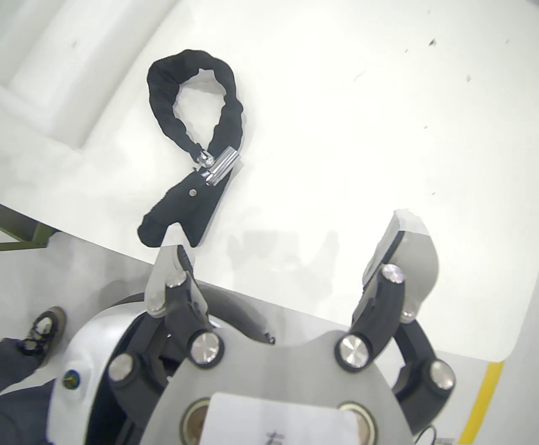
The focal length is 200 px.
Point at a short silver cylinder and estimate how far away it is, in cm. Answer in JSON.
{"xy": [223, 163], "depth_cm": 21.1}
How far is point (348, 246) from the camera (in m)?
0.245
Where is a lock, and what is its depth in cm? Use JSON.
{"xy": [192, 139], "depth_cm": 23.8}
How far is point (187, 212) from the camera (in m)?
0.205
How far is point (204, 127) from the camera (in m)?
0.239
